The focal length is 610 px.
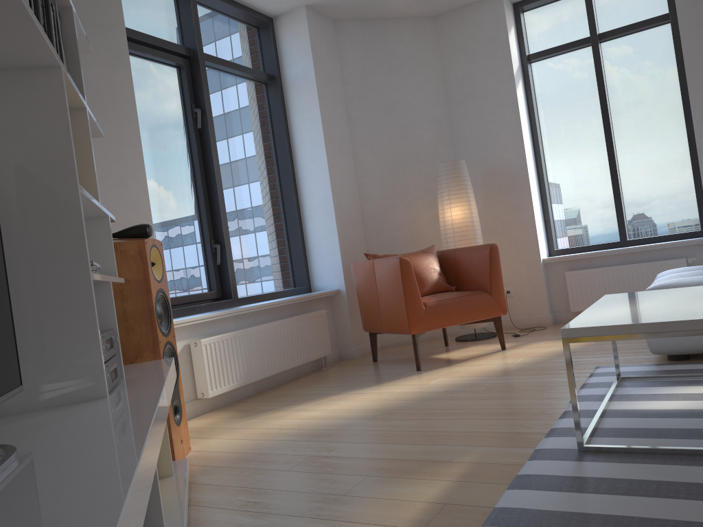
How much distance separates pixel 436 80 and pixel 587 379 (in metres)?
3.47

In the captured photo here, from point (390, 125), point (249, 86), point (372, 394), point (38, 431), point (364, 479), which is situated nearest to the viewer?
point (38, 431)

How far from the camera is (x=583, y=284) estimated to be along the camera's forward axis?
527 centimetres

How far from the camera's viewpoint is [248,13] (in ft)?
16.3

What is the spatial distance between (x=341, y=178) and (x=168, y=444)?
3.34 m

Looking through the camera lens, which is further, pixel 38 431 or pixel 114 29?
pixel 114 29

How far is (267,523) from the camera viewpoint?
1.92m

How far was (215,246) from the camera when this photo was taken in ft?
14.3

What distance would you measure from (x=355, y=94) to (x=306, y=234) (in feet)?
4.52

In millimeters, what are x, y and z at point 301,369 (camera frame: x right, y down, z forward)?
(-380, 810, 4649)

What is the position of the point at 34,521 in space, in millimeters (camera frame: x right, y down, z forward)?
(-401, 327, 771)

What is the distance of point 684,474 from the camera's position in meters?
1.81

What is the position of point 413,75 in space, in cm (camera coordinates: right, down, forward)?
(58, -175, 566)

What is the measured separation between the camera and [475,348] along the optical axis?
477 centimetres

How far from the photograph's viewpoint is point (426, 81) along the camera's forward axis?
569 cm

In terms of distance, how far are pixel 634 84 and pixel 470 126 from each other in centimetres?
145

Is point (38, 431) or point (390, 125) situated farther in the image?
point (390, 125)

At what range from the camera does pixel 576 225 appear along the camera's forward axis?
567 cm

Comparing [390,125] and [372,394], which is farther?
[390,125]

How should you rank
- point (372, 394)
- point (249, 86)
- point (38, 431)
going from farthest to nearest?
point (249, 86), point (372, 394), point (38, 431)

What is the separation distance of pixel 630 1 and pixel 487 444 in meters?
4.60

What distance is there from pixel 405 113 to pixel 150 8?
2.38 m

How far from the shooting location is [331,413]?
328cm
